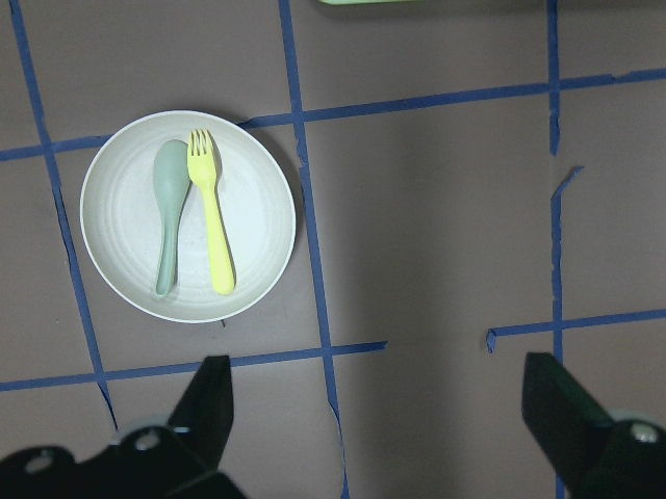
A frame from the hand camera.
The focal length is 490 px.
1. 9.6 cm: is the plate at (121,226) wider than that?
yes
